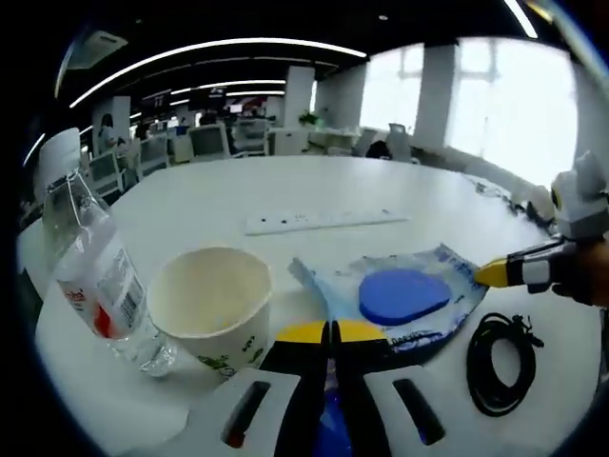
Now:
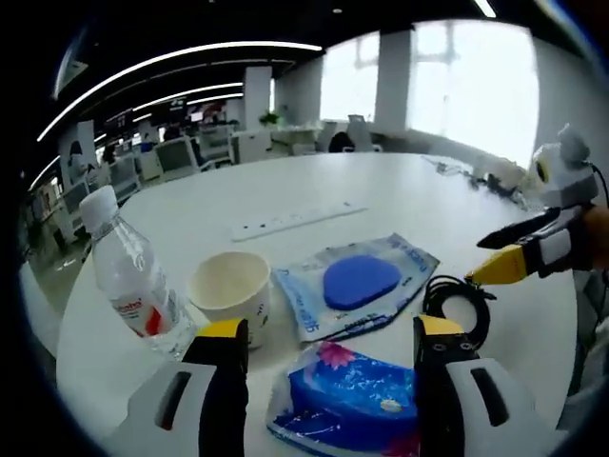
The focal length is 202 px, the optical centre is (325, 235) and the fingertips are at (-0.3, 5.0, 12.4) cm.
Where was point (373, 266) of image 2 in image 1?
[418, 281]
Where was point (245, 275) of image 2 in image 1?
[237, 283]
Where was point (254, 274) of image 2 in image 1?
[251, 284]
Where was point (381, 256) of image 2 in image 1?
[427, 271]
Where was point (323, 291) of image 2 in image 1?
[358, 303]
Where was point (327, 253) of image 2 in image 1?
[364, 262]
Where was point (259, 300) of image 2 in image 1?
[250, 329]
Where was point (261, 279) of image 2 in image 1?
[261, 294]
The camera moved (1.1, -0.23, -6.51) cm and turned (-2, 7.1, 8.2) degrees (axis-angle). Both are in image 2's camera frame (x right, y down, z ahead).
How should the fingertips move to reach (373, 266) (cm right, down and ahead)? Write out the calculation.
Match in image 1: (418, 281)
Lens distortion: too large to triangulate
Estimated depth ≈ 26.8 cm
Right of the camera ≈ 6.5 cm
Down from the camera ≈ 4.2 cm
Offset = (right, down, depth) - fingertips = (6.5, 4.2, 26.8) - (-0.3, 5.0, 12.4) = (6.8, -0.8, 14.4) cm
Between the fingers? no
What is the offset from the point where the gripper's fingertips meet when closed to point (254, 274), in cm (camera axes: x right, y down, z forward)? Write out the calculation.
Match in image 1: (251, 284)
Lens distortion: small
Corrected for the turn = (251, 284) rotated by (2, -7.1, -8.2) degrees = (230, 291)
Disparity in x = 230 - 254 = -24 px
Pixels from centre = 230 - 325 = -95 px
Depth = (focal length × move right - pixels from centre × move ahead) / disparity = (202 × 1.1 - (-95) × (-6.51)) / (-24) = (222.2 - 618.45) / (-24) = -396.25 / (-24) = 16.5 cm
Right of the camera ≈ -6.1 cm
Down from the camera ≈ 3.4 cm
Offset = (right, down, depth) - fingertips = (-6.1, 3.4, 16.5) - (-0.3, 5.0, 12.4) = (-5.8, -1.6, 4.1) cm
Between the fingers? no
